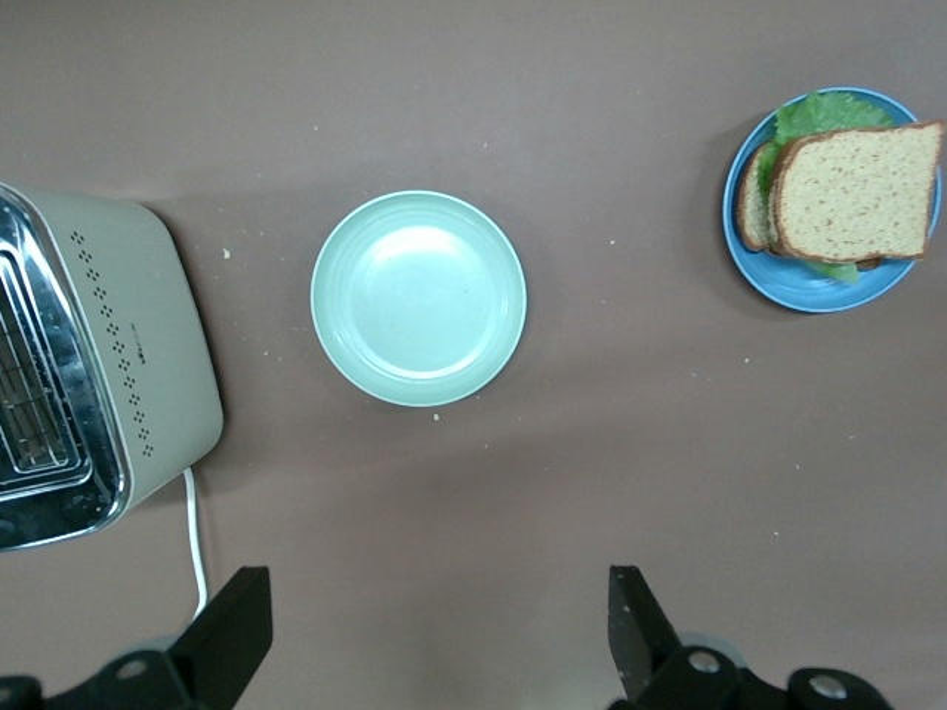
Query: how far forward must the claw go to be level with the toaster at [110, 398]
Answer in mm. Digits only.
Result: 229
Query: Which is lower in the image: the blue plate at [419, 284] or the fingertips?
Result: the fingertips
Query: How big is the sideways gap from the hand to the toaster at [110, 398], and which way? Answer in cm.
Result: 24.4 left
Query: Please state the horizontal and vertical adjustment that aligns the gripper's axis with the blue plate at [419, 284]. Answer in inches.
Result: 1.8 left; 4.0 up
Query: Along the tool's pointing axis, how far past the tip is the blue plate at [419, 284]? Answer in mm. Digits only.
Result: 389
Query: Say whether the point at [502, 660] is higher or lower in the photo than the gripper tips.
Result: lower
